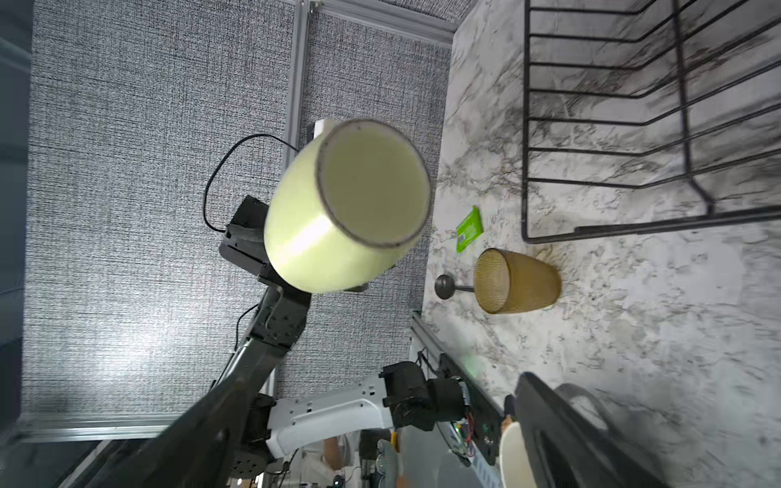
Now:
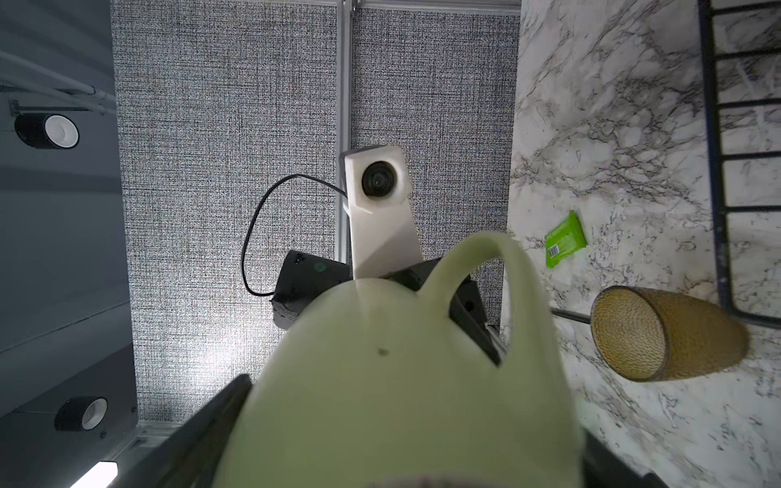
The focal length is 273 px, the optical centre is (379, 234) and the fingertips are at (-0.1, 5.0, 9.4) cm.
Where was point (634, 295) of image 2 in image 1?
[496, 252]
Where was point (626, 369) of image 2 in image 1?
[487, 304]
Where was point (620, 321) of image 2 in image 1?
[489, 273]
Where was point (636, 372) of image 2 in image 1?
[493, 306]
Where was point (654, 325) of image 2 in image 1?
[504, 269]
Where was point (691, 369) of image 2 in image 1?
[525, 302]
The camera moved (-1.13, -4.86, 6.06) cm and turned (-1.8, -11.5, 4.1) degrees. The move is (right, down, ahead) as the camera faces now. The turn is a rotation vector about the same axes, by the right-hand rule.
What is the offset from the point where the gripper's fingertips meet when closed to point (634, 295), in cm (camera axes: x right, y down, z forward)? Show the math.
Same point in image 1: (496, 252)
Lens distortion: small
Corrected for the turn = (496, 252) rotated by (1.8, 11.5, -4.1) degrees = (569, 233)
Shift in x = 569 - 634 = -65 px
Pixels from centre = 569 - 379 = 190 px
Depth = (focal length × move right - pixels from centre × move ahead) / shift = (273 × (-1.13) - 190 × 6.06) / (-65) = (-308.49 - 1151.4) / (-65) = -1459.89 / (-65) = 22.5 cm
Right of the camera ≈ 21.2 cm
Down from the camera ≈ 4.7 cm
From the fingertips = (right, down, depth) - fingertips = (21.2, 4.7, 22.5) - (-0.1, 5.0, 9.4) = (21.3, -0.3, 13.1) cm
Is that point where the fingertips would close? no
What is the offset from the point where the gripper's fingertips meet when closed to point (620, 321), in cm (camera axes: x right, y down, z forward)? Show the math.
Same point in image 1: (489, 273)
Lens distortion: small
Corrected for the turn = (489, 273) rotated by (1.8, 11.5, -4.1) degrees = (561, 257)
Shift in y = 257 - 321 = -64 px
Pixels from centre = 257 - 234 = 23 px
Depth = (focal length × move down - pixels from centre × move ahead) / shift = (273 × (-4.86) - 23 × 6.06) / (-64) = (-1326.78 - 139.38) / (-64) = -1466.16 / (-64) = 22.9 cm
Right of the camera ≈ 20.4 cm
Down from the camera ≈ 6.9 cm
From the fingertips = (right, down, depth) - fingertips = (20.4, 6.9, 22.9) - (-0.1, 5.0, 9.4) = (20.5, 1.9, 13.5) cm
Is that point where the fingertips would close? no
